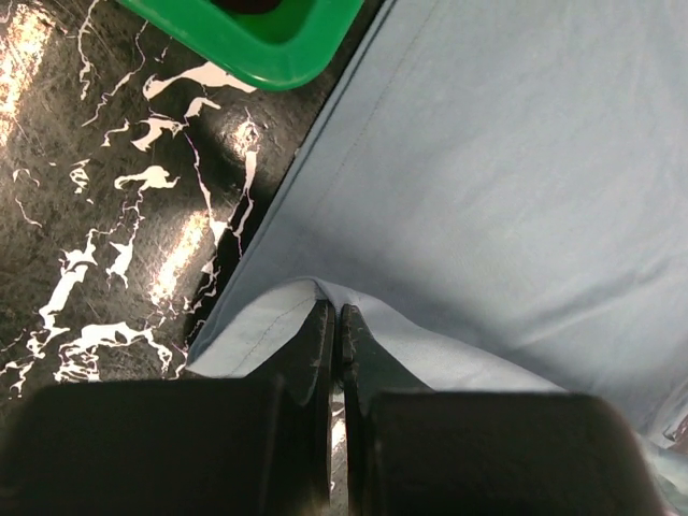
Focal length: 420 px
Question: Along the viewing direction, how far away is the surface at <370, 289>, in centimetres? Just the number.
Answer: 24.1

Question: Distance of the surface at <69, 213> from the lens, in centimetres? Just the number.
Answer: 16.3

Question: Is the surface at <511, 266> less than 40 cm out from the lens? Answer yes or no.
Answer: Yes

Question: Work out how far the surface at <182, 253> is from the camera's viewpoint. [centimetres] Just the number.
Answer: 18.8

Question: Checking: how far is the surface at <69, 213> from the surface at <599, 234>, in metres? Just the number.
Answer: 0.327

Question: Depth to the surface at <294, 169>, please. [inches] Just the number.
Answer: 7.5

